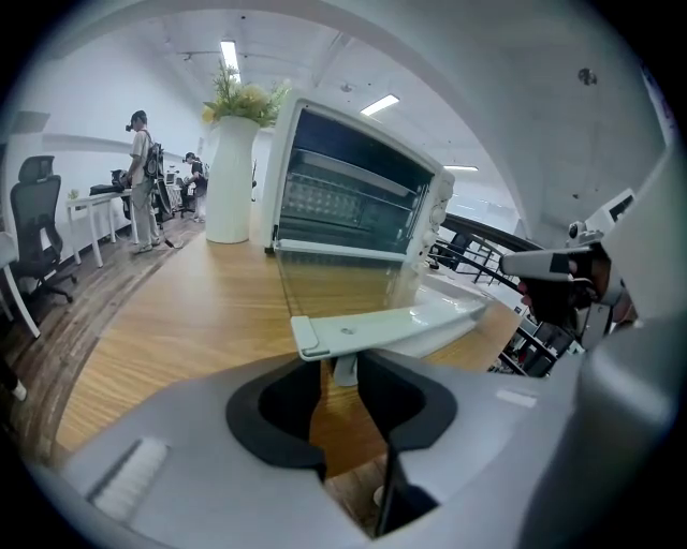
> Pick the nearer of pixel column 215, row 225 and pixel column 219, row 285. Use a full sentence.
Weighing pixel column 215, row 225 against pixel column 219, row 285 for camera distance, the nearer is pixel column 219, row 285.
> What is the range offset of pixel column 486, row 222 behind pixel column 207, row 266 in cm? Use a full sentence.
The camera's distance to pixel column 486, row 222 is greater than its distance to pixel column 207, row 266 by 402.2 cm.
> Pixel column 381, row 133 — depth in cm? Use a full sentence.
Seen from the camera, pixel column 381, row 133 lies at a depth of 23.5 cm.
